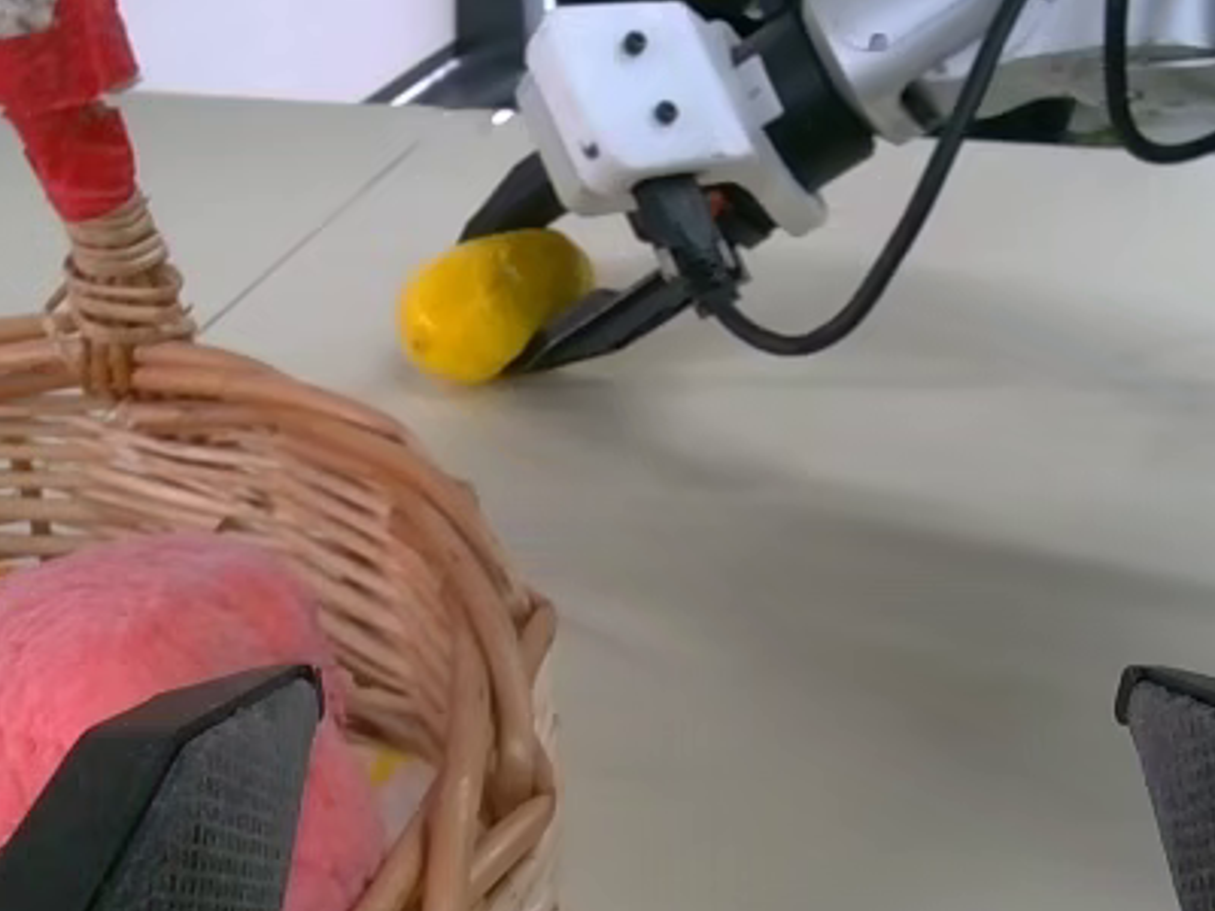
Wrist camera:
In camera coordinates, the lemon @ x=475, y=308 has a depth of 0.393 m.
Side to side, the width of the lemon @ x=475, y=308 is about 0.042 m.
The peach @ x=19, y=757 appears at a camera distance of 0.128 m.
